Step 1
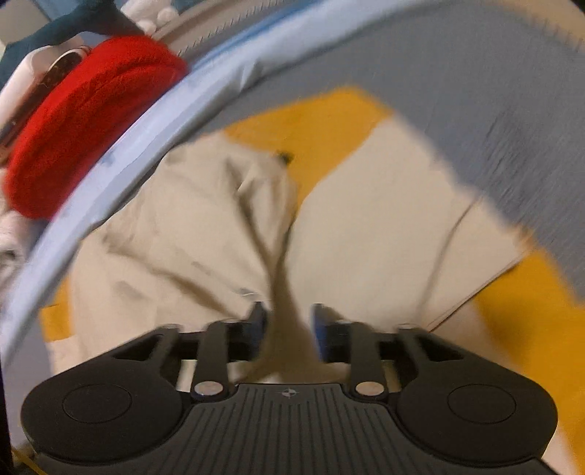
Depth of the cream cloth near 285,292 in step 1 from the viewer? 0.194 m.
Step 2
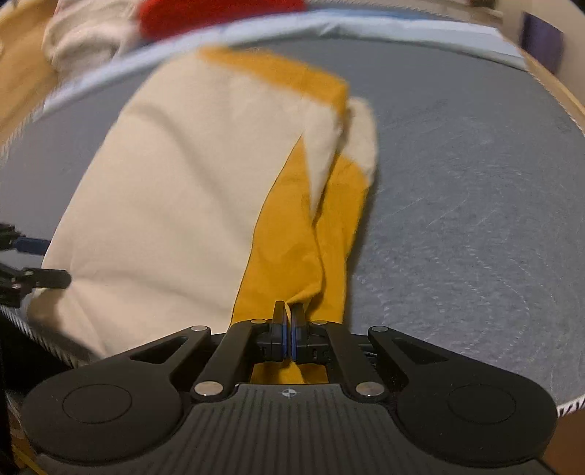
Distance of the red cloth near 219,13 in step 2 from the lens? 0.626 m.
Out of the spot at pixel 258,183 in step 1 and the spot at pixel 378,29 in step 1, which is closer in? The spot at pixel 258,183 in step 1.
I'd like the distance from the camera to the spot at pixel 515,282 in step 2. 0.208 m.
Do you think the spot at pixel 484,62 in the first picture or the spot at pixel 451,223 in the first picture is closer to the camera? The spot at pixel 451,223 in the first picture.
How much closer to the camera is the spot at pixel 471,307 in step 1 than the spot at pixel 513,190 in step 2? 0.114 m.
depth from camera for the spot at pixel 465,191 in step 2 0.278 m.
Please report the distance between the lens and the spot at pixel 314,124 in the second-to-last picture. 0.309 m.
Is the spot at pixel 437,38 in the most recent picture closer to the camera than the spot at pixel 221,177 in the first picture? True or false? False.
